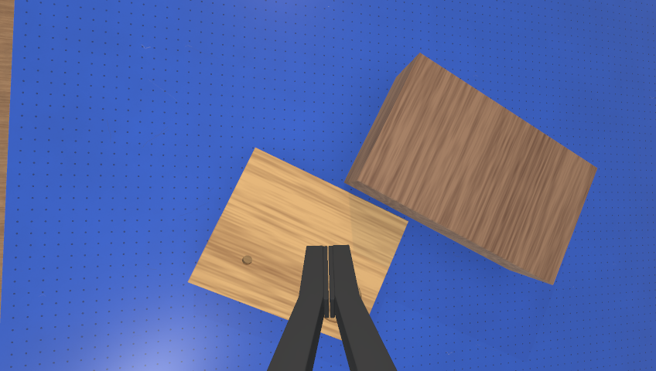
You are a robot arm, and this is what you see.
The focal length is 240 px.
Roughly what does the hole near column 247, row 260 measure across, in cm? 0.7
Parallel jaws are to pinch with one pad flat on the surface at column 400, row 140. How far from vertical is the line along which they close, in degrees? 0
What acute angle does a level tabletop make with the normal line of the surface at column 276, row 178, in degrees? 90
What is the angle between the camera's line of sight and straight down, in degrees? 10
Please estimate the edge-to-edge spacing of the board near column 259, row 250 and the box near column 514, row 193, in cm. 0.5
